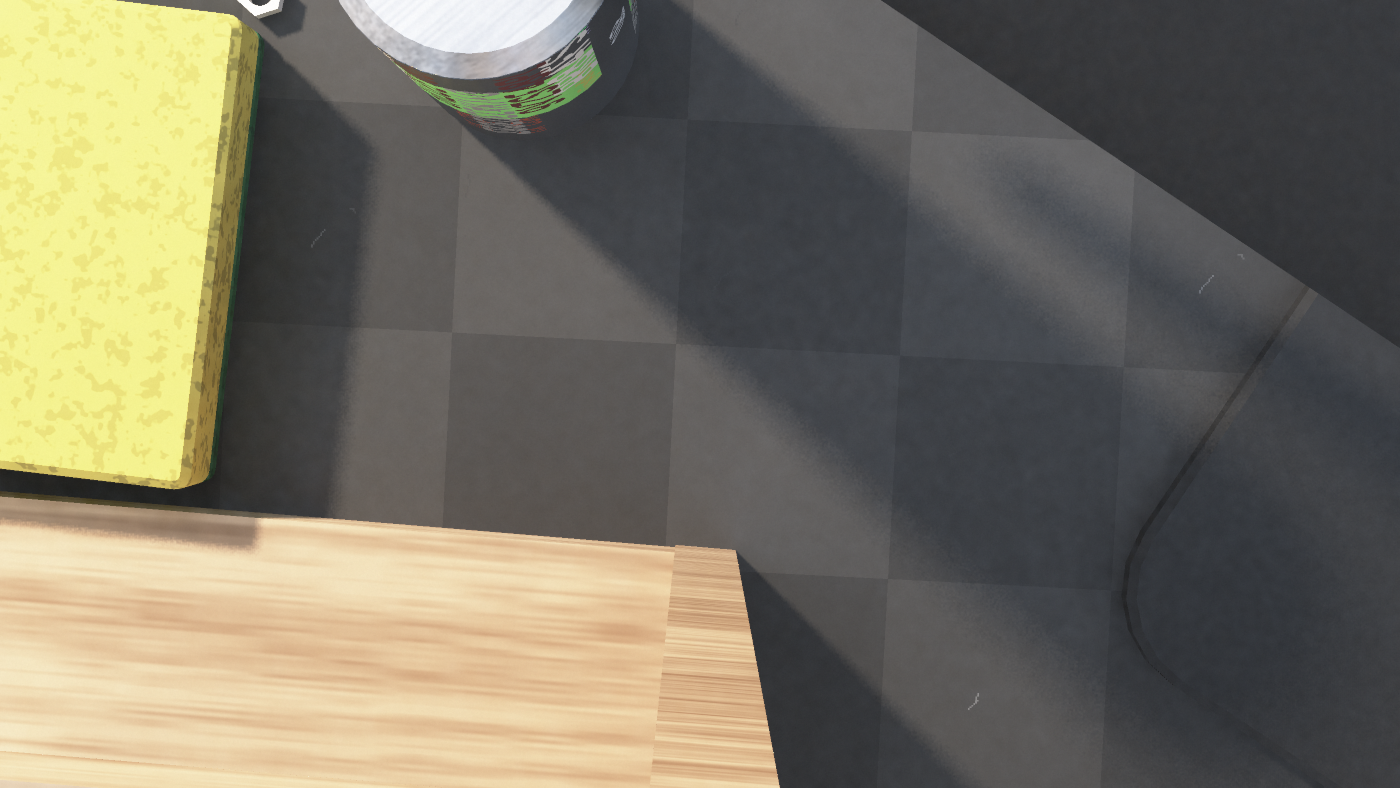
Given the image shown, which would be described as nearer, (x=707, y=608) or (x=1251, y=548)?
(x=707, y=608)

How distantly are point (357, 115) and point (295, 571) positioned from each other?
0.349 feet

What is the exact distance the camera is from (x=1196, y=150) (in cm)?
40.6

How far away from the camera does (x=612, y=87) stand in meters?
0.52

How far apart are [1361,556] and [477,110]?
22.7 centimetres

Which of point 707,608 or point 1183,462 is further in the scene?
point 1183,462

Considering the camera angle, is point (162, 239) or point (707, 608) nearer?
point (707, 608)

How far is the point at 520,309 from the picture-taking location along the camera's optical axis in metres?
0.54

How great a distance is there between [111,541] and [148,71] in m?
0.11

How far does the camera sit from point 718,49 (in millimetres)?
540

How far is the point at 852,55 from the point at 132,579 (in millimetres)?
204

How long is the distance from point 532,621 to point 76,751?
0.354 feet

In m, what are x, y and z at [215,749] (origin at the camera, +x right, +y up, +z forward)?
(-0.110, -0.081, 0.530)

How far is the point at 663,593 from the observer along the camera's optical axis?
52.9cm

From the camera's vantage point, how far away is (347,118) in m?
0.54

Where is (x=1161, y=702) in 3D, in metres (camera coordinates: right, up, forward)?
(0.108, -0.072, 0.544)

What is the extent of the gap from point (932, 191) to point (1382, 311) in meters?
0.13

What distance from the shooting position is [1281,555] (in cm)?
53.3

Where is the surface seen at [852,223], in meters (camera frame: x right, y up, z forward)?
(0.035, 0.040, 0.541)

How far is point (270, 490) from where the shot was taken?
542 millimetres

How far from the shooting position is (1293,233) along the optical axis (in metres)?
0.42
